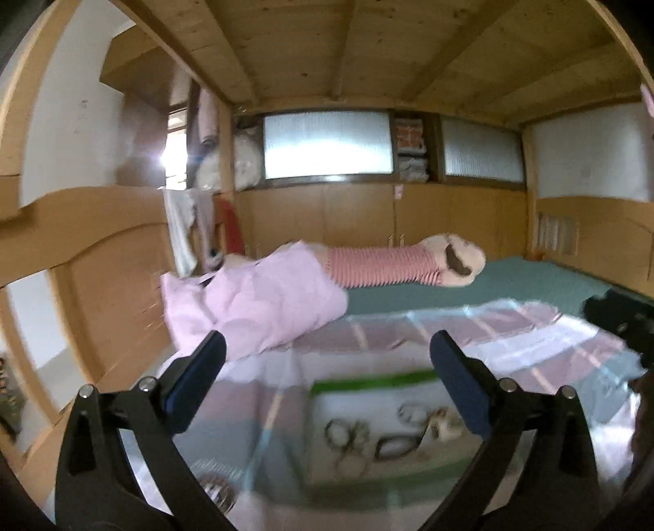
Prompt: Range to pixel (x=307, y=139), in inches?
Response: Pixel (x=307, y=139) sits about 49.7 in away.

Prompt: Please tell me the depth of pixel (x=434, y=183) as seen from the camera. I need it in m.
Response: 1.291 m.

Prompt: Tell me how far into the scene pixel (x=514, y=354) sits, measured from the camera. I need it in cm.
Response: Roughly 47.0 cm.

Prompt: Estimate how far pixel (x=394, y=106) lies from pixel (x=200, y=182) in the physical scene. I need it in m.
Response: I'd say 1.120 m.

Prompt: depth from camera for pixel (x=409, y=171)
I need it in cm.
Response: Its depth is about 149.8 cm.

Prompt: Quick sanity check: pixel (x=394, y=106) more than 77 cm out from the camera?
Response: yes

